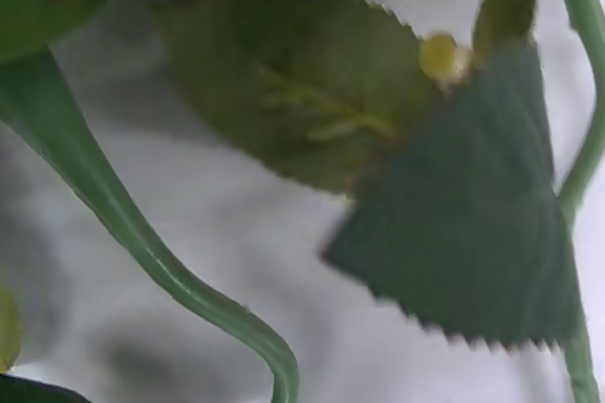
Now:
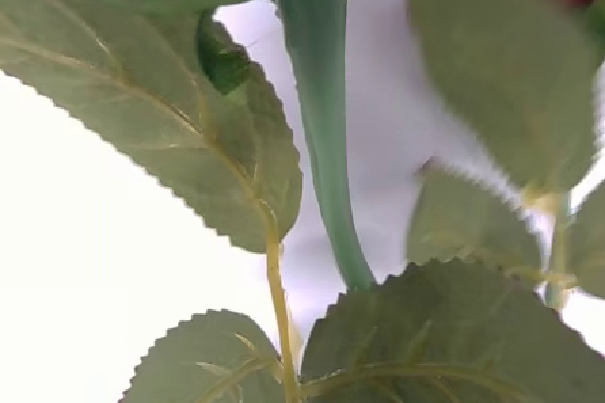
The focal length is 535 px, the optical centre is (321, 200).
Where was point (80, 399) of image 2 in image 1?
out of view
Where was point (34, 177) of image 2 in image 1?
out of view
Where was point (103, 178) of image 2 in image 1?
out of view
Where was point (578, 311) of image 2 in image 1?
out of view
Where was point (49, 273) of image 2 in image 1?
out of view
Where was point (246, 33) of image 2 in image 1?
out of view
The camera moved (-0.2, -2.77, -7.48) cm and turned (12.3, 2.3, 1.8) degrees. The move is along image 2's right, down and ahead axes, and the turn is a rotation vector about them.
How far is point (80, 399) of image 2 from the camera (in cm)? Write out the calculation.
In image 1: out of view, so can't triangulate
Estimated depth ~ 15.5 cm
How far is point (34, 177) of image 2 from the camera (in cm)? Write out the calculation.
In image 1: out of view, so can't triangulate
Estimated depth ~ 14.6 cm
